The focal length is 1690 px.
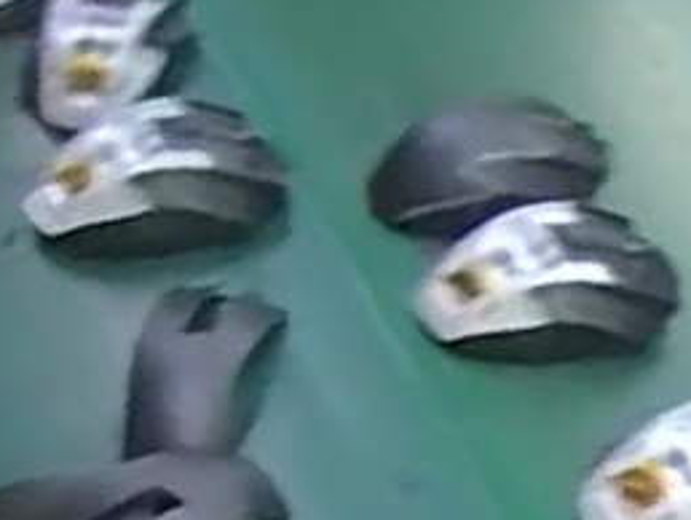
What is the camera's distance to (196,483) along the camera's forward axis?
62.7 cm

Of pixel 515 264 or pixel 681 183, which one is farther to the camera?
pixel 681 183

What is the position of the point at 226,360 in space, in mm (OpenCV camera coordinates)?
(-49, 41, 690)

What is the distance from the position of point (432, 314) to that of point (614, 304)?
82mm

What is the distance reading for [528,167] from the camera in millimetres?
817

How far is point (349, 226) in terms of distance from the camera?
0.805m

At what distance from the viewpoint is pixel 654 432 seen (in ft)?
2.222

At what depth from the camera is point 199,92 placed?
0.841 meters

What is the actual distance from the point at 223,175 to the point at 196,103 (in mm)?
58

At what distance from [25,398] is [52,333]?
0.053 metres

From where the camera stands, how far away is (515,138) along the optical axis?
2.681 feet

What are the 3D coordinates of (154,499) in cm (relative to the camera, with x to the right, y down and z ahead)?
(-6.9, 8.6, 60.8)

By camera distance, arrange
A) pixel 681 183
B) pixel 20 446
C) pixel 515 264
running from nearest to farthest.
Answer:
pixel 20 446, pixel 515 264, pixel 681 183

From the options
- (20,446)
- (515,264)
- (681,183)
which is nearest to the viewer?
(20,446)

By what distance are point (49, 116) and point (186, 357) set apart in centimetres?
20.3

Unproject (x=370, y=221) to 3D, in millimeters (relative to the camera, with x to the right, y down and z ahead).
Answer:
(12, -18, 808)

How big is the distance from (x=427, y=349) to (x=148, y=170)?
0.496ft

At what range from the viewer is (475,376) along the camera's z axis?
76.3 centimetres

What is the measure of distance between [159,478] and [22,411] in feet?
0.341

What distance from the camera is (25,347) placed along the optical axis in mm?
750

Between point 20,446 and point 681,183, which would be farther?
point 681,183

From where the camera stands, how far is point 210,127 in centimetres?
81.0
